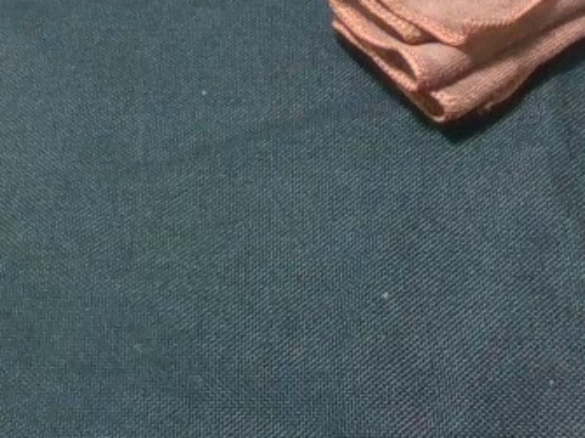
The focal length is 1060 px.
Let me know the depth of the surface at column 404, row 377. No need to be exact. 359 millimeters
How far from the surface at column 56, row 360 is the surface at column 299, row 409? No need to be exact. 87 millimeters
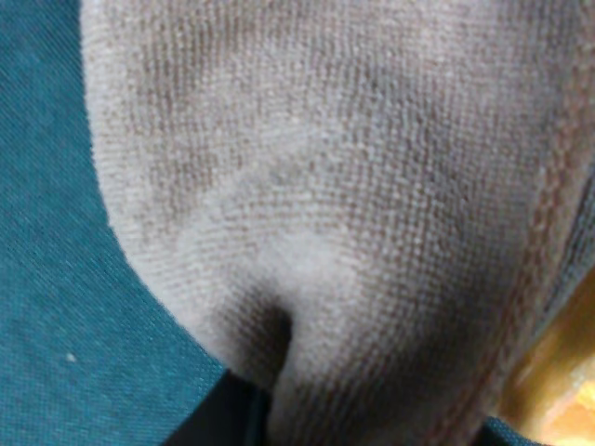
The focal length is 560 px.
Let me know the depth of the surface at column 157, row 129. No need to be exact. 90 millimeters
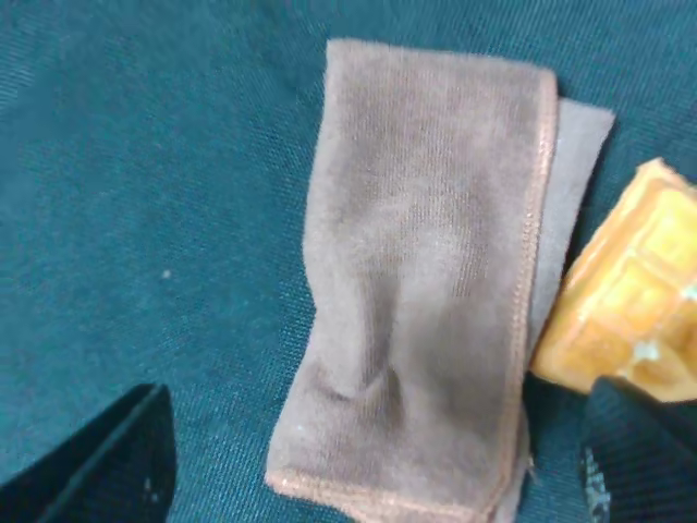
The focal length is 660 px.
Let me know the depth of the surface at column 659, row 61. No need to be exact. 218 millimeters
